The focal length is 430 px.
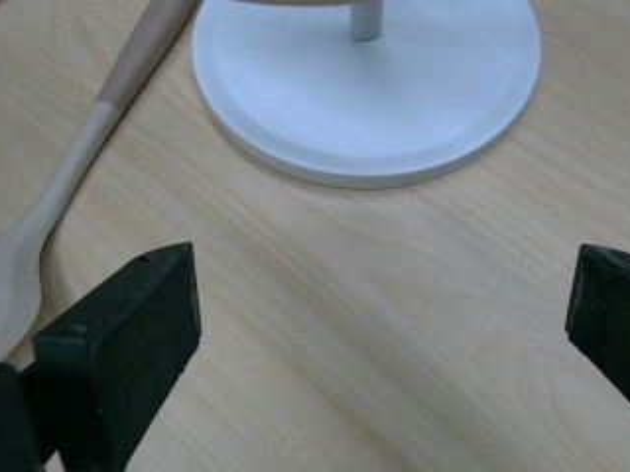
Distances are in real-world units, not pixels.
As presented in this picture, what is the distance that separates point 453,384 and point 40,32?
326 millimetres

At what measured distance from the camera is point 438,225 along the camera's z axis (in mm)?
213

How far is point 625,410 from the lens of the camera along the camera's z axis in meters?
0.173

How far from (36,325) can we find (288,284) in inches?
4.67

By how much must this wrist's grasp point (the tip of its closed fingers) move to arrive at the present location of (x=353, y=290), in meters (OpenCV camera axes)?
(0.002, 0.019, 0.092)

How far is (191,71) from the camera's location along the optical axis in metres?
0.266

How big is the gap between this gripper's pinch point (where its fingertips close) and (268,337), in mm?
102

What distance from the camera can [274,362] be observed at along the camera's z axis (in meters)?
0.193

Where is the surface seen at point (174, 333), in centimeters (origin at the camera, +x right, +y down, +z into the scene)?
(-2.8, 2.0, 8.8)

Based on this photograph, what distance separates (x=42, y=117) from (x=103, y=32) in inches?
2.79

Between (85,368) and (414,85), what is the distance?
22.1 cm

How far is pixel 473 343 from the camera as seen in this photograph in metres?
0.189

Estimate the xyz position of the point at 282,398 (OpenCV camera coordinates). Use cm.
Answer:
(-1.4, 7.0, 18.7)

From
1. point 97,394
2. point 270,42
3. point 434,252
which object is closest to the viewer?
point 97,394

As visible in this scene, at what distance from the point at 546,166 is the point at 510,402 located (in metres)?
0.125

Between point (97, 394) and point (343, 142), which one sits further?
point (343, 142)

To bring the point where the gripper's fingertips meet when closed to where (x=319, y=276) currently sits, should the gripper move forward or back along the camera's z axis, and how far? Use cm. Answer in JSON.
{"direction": "forward", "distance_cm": 9.6}

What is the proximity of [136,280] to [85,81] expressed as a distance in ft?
0.781

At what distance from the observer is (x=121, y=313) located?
71 millimetres

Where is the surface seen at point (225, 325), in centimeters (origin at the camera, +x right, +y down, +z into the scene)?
(-4.1, 4.1, 20.1)

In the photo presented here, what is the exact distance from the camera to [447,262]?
0.673 ft

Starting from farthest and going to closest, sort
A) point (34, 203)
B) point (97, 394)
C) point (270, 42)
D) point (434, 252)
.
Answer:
1. point (270, 42)
2. point (34, 203)
3. point (434, 252)
4. point (97, 394)

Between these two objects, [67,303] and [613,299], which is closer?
[613,299]

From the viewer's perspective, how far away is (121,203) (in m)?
0.232

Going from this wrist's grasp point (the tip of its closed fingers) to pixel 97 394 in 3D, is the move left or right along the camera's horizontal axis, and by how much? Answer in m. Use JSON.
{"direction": "left", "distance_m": 0.049}

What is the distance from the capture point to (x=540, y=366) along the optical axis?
0.183 meters

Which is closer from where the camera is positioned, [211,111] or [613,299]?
[613,299]
